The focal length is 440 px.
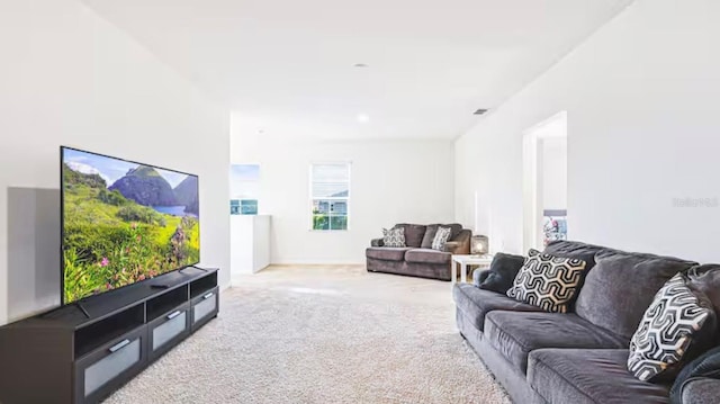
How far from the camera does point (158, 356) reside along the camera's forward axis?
319 cm

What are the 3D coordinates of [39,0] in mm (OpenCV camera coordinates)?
(-1846, -1161, 2562)

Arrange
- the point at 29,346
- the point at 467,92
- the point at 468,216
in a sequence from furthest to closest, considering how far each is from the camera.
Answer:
the point at 468,216
the point at 467,92
the point at 29,346

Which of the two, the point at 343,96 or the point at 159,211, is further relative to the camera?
the point at 343,96

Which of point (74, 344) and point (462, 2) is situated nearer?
point (74, 344)

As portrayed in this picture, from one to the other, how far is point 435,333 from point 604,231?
1598 millimetres

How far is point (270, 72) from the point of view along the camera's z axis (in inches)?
172

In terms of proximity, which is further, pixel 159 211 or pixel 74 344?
pixel 159 211

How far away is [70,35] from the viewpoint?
2.82m

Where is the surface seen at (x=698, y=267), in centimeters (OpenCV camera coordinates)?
(159, 31, 209)

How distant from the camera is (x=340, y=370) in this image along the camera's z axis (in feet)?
9.87

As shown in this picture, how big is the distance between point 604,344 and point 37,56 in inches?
136

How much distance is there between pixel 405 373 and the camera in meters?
2.96

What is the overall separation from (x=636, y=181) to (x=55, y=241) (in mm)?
3637

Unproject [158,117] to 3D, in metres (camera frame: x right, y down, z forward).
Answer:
(-1.84, -0.77, 4.06)

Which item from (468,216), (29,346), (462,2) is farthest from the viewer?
(468,216)

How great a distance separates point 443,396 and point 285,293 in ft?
11.4

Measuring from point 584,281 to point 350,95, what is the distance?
3365 mm

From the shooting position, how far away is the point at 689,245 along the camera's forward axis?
7.89ft

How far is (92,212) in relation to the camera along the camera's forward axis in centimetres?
261

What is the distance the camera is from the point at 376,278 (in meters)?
7.08

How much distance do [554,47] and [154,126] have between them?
3.52 meters

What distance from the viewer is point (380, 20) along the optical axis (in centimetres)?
319
